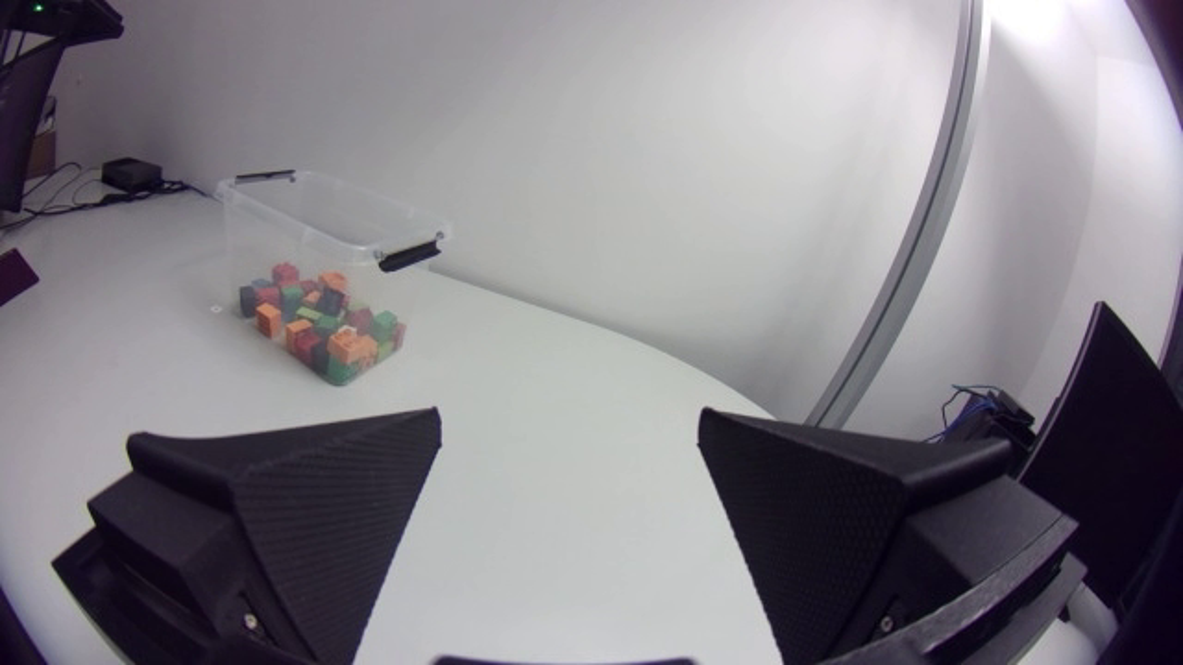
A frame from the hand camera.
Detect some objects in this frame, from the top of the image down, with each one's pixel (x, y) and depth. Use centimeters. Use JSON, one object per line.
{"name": "clear plastic bin", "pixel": [326, 268], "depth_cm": 35.0}
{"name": "colored wooden cube", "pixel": [331, 302], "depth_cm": 36.8}
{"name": "colored wooden cube", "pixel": [268, 318], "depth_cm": 41.2}
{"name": "colored wooden cube", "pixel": [383, 326], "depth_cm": 45.0}
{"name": "colored wooden cube", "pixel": [304, 344], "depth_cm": 40.9}
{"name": "colored wooden cube", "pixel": [320, 357], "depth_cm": 40.7}
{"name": "colored wooden cube", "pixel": [339, 372], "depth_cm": 40.8}

